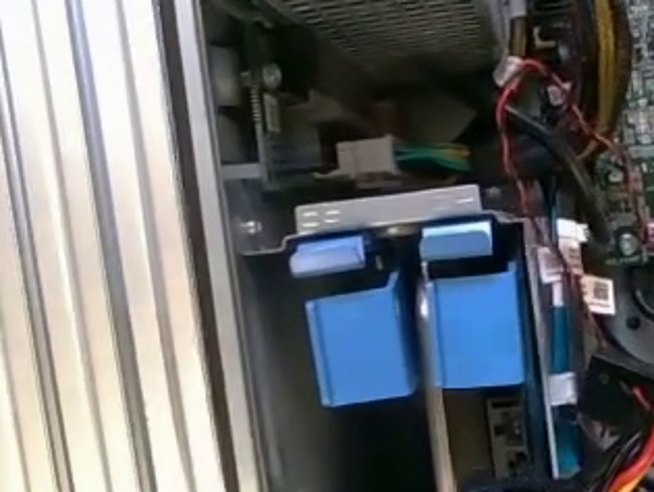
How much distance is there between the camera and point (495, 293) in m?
0.188

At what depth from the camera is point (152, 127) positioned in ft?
1.240

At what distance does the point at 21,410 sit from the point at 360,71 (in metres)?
0.229

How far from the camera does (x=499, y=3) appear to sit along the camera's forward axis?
0.892 feet

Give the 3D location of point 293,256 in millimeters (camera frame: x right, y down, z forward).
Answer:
(-7, 2, 195)

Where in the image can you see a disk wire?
(609, 474)

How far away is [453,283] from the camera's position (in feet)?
0.624

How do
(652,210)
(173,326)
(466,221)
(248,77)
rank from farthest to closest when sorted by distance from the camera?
1. (173,326)
2. (652,210)
3. (248,77)
4. (466,221)

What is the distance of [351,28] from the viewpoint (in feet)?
0.772

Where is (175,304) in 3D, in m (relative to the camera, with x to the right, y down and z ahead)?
(-0.065, 0.026, 0.377)

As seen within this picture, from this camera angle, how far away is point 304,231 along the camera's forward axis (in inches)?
7.83

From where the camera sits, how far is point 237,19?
8.29 inches

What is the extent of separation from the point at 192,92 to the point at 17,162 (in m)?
0.230

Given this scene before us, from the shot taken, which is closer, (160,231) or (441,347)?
(441,347)

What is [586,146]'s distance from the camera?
0.267 m

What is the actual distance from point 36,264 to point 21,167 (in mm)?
44

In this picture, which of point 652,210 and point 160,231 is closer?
point 652,210

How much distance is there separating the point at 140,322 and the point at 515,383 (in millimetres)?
230
